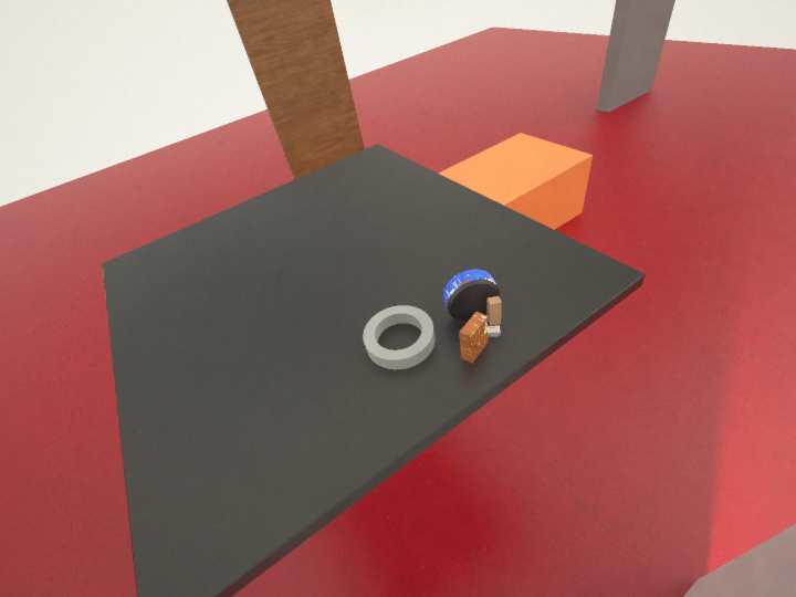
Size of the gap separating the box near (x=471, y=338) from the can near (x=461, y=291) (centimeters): 3.5
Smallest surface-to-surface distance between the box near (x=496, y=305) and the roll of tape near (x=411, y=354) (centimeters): 8.8
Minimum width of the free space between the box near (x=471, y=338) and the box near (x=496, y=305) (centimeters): 3.1
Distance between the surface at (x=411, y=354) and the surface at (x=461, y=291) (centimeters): 12.0
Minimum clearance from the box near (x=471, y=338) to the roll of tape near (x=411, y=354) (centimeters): 4.8
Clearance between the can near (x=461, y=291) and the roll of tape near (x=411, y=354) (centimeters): 3.0
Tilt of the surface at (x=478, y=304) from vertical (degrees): 0
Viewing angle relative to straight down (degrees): 47
